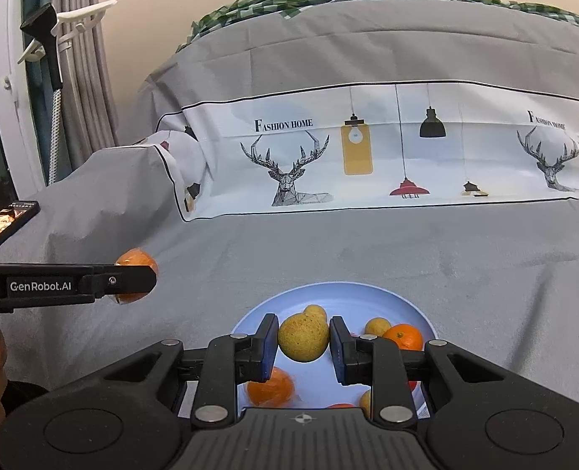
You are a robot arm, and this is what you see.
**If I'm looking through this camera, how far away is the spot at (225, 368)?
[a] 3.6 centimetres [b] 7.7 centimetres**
[b] 7.7 centimetres

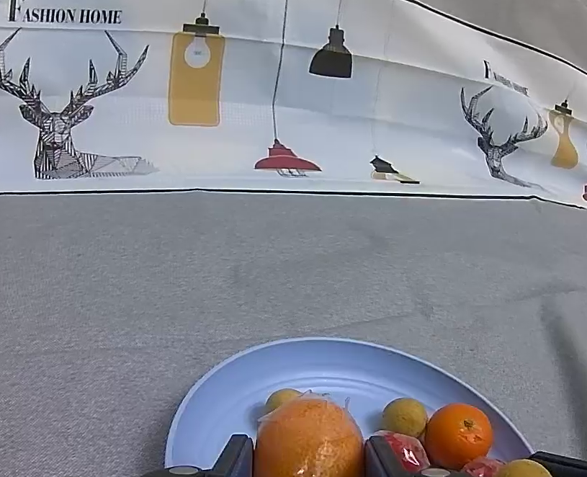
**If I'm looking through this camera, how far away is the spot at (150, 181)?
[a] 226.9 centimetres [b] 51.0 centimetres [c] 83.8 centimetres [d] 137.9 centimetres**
[b] 51.0 centimetres

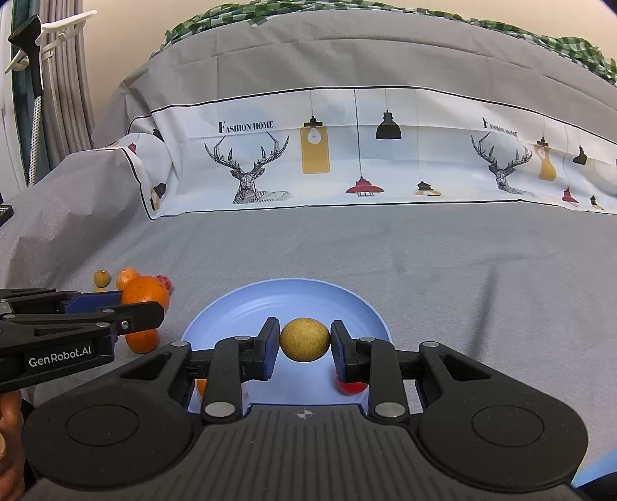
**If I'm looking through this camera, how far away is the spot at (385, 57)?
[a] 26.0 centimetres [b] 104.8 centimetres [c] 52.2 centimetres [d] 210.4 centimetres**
[c] 52.2 centimetres

